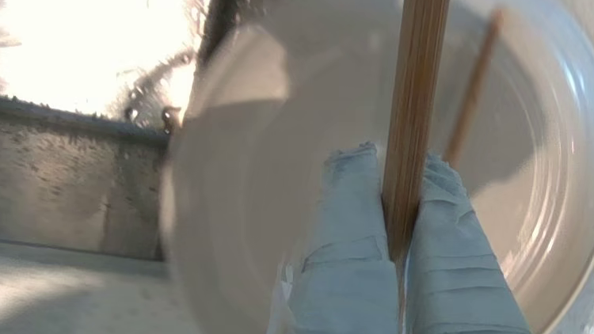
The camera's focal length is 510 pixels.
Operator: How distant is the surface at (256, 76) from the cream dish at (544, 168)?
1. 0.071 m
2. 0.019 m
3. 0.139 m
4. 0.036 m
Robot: 3
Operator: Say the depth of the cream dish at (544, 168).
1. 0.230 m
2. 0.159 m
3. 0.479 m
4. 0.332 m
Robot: 1
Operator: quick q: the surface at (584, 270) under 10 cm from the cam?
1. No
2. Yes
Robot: 1
